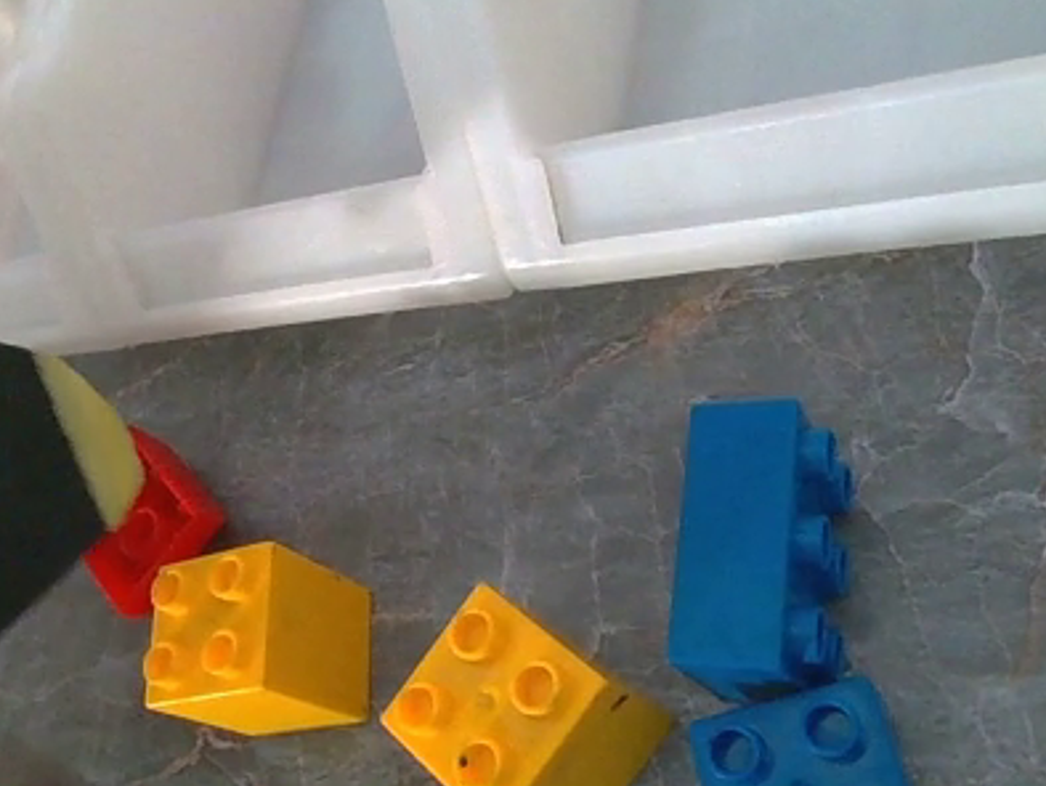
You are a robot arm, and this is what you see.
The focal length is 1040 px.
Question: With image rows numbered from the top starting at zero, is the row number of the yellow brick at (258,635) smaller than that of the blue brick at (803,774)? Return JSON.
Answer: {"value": "yes"}

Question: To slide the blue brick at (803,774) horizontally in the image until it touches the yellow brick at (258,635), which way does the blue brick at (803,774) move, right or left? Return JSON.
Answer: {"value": "left"}

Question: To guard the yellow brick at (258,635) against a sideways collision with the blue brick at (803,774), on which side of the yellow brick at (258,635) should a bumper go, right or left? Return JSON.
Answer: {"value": "right"}

